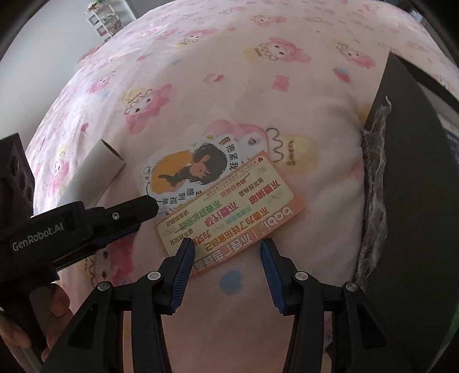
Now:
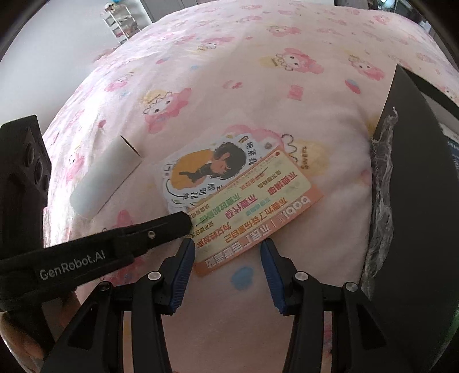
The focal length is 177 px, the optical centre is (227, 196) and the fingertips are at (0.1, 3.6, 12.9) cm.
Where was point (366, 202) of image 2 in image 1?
[359, 197]
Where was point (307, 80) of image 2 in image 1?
[294, 70]
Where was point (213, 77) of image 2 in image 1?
[194, 71]
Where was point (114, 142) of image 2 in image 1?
[96, 146]
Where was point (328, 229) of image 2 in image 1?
[319, 229]
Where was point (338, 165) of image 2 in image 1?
[327, 159]
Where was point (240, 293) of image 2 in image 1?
[229, 298]
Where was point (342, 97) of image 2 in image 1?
[330, 87]
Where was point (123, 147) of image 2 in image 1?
[104, 151]
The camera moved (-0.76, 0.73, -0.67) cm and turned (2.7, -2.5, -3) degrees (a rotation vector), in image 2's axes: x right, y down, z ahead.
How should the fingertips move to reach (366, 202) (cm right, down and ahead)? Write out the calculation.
In image 1: (359, 197)
Lens distortion: large, but it has little effect on this depth
Corrected for the turn = (359, 197) rotated by (-2.7, 2.5, 3) degrees = (371, 213)
Disparity in y = 213 - 202 = 11 px
Pixels from centre = 213 - 196 = 17 px
Depth = (focal length * move down - pixels from centre * move ahead) / disparity = (177 * 0.73 - 17 * (-0.67)) / 11 = (129.21 - (-11.39)) / 11 = 140.6 / 11 = 12.8 cm
Right of the camera ~ 13.1 cm
Down from the camera ~ 0.6 cm
Offset = (right, down, depth) - fingertips = (13.1, 0.6, 12.8) - (0.1, 3.6, 12.9) = (13.0, -3.0, -0.1) cm
Between the fingers? no
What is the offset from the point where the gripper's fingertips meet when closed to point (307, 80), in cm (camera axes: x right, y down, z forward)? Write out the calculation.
In image 1: (294, 70)
Lens distortion: too large to triangulate
Estimated depth ~ 17.8 cm
Right of the camera ~ 10.6 cm
Down from the camera ~ -15.2 cm
Offset = (right, down, depth) - fingertips = (10.6, -15.2, 17.8) - (0.1, 3.6, 12.9) = (10.5, -18.8, 4.9) cm
Between the fingers? no
